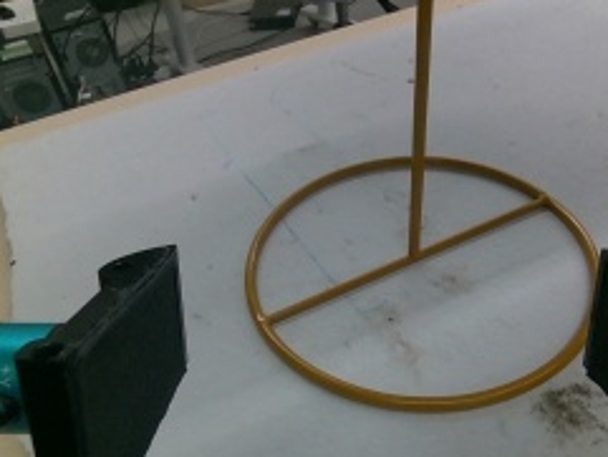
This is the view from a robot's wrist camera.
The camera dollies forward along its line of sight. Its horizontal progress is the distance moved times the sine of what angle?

Approx. 50°

